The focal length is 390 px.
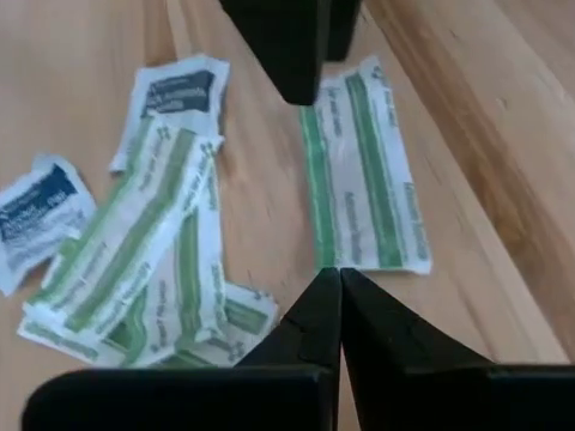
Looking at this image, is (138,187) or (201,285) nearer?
(201,285)

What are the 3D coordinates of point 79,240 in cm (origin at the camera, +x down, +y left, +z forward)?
(1.0, 8.1, 15.4)

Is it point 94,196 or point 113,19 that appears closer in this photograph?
point 94,196

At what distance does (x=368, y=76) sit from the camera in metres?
0.151

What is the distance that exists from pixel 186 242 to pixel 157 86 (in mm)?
81

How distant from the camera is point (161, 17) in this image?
0.200m

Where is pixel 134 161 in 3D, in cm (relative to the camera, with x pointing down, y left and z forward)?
(-2.3, 6.3, 16.4)

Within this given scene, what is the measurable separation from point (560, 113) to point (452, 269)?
0.066 metres

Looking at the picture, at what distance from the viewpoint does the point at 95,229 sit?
15.4cm

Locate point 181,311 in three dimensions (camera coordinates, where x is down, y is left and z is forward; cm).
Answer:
(3.2, 3.5, 13.2)

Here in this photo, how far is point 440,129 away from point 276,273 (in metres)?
0.076

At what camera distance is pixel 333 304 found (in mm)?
81

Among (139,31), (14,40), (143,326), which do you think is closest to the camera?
(143,326)

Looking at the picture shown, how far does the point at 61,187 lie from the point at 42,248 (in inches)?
1.08

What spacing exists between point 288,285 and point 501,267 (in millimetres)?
65

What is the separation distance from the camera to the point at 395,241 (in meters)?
0.123

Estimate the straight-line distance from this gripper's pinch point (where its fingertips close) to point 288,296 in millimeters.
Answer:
23

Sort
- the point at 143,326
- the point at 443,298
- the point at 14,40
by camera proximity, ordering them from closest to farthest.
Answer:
the point at 443,298 < the point at 143,326 < the point at 14,40

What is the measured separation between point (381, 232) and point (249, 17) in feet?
0.248

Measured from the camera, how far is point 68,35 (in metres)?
0.215

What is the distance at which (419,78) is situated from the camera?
0.476 feet

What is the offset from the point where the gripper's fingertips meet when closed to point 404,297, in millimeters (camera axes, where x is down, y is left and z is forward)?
(6, -20, 7)

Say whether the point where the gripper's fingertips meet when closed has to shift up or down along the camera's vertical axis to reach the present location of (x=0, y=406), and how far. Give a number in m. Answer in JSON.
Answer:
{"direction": "down", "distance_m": 0.047}

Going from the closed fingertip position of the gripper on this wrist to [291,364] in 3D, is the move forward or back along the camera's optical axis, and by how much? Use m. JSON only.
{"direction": "back", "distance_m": 0.050}

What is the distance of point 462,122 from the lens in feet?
0.437

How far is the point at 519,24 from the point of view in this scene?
0.469 feet
